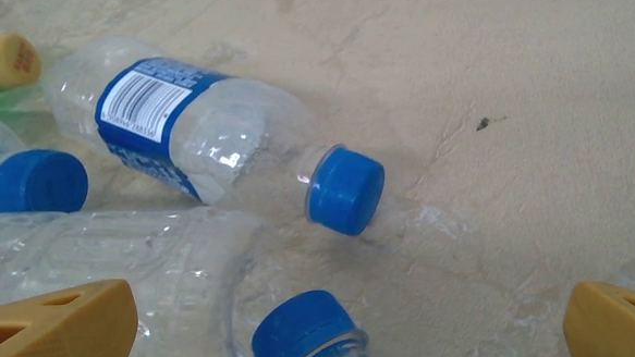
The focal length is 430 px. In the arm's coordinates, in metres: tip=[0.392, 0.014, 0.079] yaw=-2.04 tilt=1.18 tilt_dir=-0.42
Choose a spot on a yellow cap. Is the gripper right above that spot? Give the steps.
Yellow cap: pixel (20, 62)
Spot straight below the gripper: (364, 344)
Gap right in the picture ~ -0.195 m
Gap up in the picture ~ 0.158 m
Picture right, in the arm's axes = (cos(yaw), sin(yaw)) = (cos(-2.04), sin(-2.04)) = (-0.452, -0.892)
Picture up, in the arm's axes = (-sin(yaw), cos(yaw)) = (0.892, -0.452)
Move = gap right * picture right + gap up * picture up = -0.195 * (-0.452, -0.892) + 0.158 * (0.892, -0.452) = (0.229, 0.103) m
Goal = tip + move = (0.392, 0.014) + (0.229, 0.103) = (0.621, 0.117) m
Length of the move = sqrt(0.229**2 + 0.103**2) = 0.251 m
Lined up (within 0.02 m)? 0.251 >= 0.02, so no
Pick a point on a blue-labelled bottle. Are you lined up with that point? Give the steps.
Blue-labelled bottle: pixel (231, 140)
Spot straight below the gripper: (364, 344)
Gap right in the picture ~ -0.046 m
Gap up in the picture ~ 0.066 m
Picture right, in the arm's axes = (cos(yaw), sin(yaw)) = (cos(-2.04), sin(-2.04)) = (-0.452, -0.892)
Picture up, in the arm's axes = (-sin(yaw), cos(yaw)) = (0.892, -0.452)
Move = gap right * picture right + gap up * picture up = -0.046 * (-0.452, -0.892) + 0.066 * (0.892, -0.452) = (0.080, 0.011) m
Goal = tip + move = (0.392, 0.014) + (0.080, 0.011) = (0.472, 0.025) m
Length of the move = sqrt(0.080**2 + 0.011**2) = 0.081 m
Lined up (within 0.02 m)? 0.081 >= 0.02, so no
